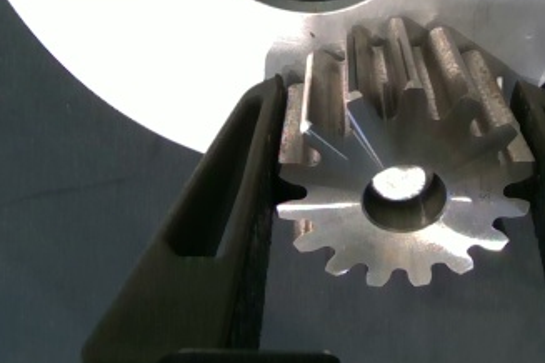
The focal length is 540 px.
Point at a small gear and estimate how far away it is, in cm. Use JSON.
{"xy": [405, 150], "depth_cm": 10.2}
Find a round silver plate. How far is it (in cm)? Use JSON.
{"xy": [164, 32], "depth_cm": 12.1}
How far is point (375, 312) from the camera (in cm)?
18.1
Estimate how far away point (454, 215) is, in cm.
10.8
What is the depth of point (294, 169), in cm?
10.2
